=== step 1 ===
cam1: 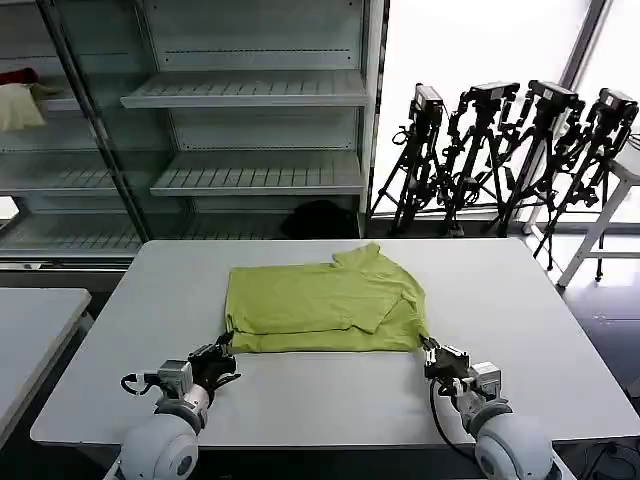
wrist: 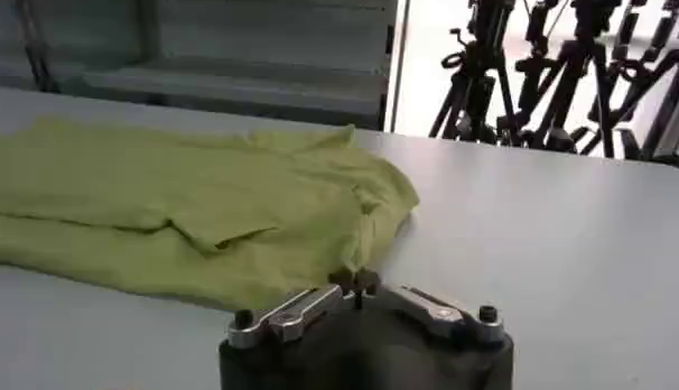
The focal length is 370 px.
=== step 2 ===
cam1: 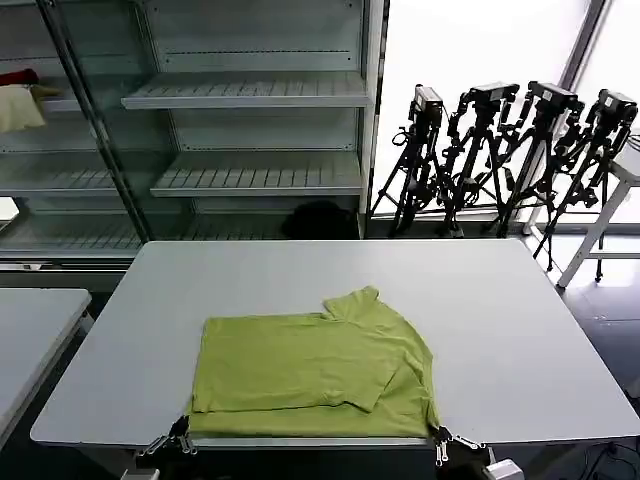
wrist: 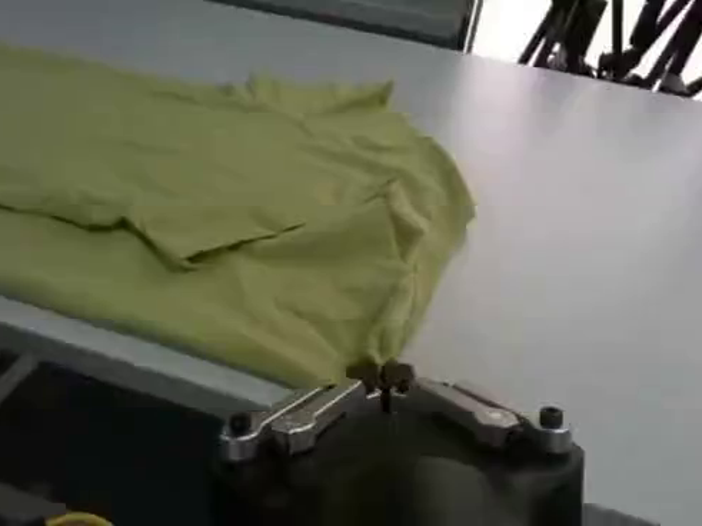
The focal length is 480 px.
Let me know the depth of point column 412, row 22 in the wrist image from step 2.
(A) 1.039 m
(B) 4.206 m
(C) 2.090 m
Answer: A
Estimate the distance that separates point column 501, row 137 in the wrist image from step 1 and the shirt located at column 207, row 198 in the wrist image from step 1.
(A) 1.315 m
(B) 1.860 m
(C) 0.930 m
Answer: C
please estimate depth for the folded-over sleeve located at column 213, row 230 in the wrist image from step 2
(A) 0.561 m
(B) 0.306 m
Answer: B
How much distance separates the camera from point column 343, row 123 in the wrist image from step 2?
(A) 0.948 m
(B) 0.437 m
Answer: B
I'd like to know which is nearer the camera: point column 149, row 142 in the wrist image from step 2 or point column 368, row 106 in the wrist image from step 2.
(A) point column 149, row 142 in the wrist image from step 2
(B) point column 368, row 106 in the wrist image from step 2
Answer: A
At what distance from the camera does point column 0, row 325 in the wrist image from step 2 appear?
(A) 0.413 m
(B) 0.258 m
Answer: B
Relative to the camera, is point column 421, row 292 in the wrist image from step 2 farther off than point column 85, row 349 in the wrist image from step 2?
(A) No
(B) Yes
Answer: B
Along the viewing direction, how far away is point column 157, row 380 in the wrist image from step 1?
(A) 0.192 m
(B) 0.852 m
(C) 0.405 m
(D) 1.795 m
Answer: A
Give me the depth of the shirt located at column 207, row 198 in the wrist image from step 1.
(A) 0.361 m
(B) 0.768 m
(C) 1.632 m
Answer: A
